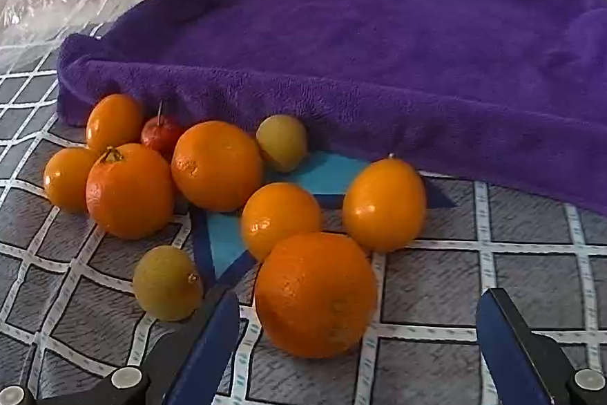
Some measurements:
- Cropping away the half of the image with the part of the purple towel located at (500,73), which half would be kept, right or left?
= left
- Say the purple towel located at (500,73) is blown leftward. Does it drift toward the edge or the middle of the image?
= the middle
